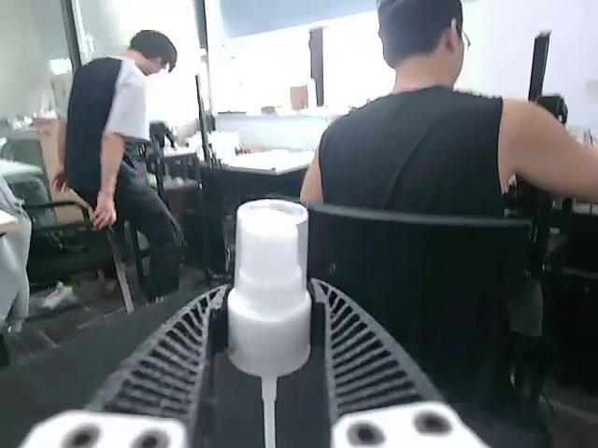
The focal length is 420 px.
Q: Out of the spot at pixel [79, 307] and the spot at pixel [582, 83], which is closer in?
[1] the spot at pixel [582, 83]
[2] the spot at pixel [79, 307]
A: 1
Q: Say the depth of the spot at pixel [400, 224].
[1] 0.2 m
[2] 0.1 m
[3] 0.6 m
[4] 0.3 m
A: 3
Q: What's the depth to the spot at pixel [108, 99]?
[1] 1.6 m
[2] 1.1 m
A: 1
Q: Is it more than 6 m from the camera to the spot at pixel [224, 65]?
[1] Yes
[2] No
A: 2
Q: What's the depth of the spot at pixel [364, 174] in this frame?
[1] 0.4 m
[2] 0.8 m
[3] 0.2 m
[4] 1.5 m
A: 2
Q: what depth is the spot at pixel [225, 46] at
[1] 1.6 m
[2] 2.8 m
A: 2
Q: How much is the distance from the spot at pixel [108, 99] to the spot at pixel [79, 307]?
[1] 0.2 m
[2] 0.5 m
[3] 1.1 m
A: 3
